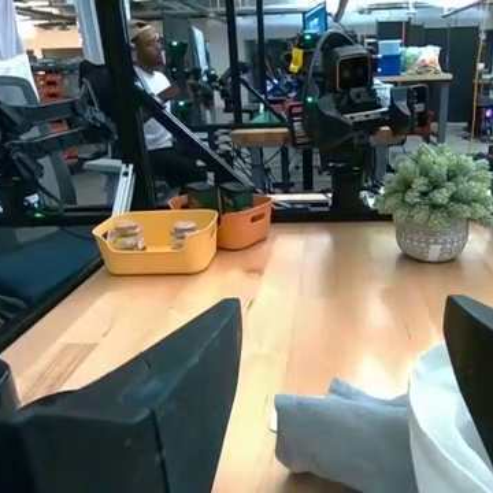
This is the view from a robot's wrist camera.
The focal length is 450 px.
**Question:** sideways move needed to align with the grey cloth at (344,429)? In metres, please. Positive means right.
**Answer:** 0.015

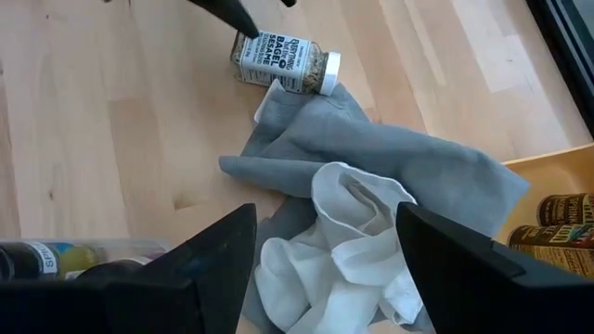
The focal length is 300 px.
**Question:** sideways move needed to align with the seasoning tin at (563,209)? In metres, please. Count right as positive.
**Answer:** 0.257

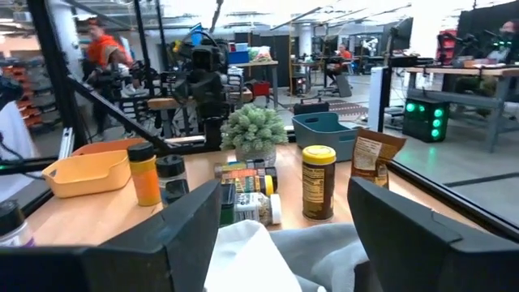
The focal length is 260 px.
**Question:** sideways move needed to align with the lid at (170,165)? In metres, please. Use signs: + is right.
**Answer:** -0.137

